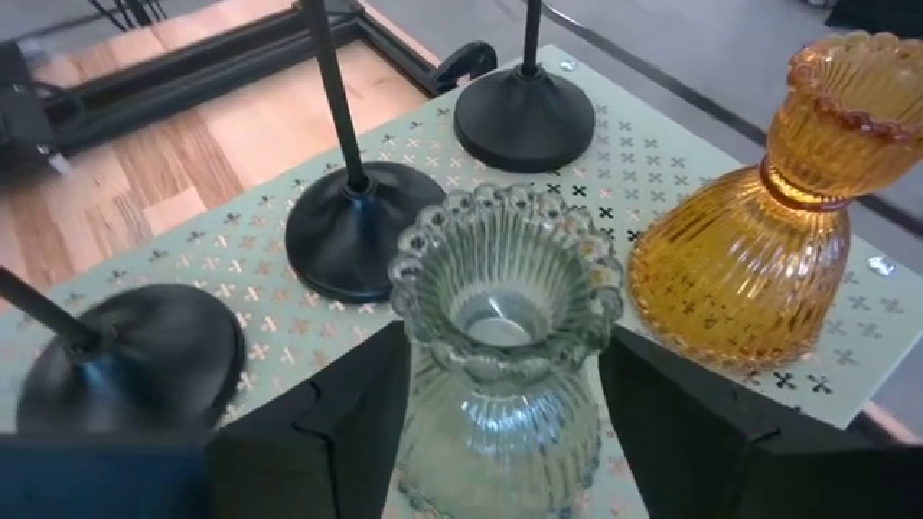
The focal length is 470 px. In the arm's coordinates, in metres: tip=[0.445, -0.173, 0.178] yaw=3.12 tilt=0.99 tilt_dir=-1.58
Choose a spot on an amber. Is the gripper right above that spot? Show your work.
Amber: at (739, 260)
Where the gripper would land: (507, 344)
Gap right in the picture ≈ 0.072 m
Gap up in the picture ≈ 0.035 m
Picture right, in the arm's axes = (cos(yaw), sin(yaw)) = (cos(3.12), sin(3.12)) = (-1.000, 0.022)
Picture up, in the arm's axes = (-sin(yaw), cos(yaw)) = (-0.022, -1.000)
Move = gap right × picture right + gap up × picture up = 0.072 × (-1.000, 0.022) + 0.035 × (-0.022, -1.000) = (-0.073, -0.033) m
New position = tip + move = (0.445, -0.173) + (-0.073, -0.033) = (0.372, -0.206) m
Distance to move = √((-0.073)² + (-0.033)²) = 0.080 m
Lined up (within 0.02 m)? 0.080 ≥ 0.02, so no
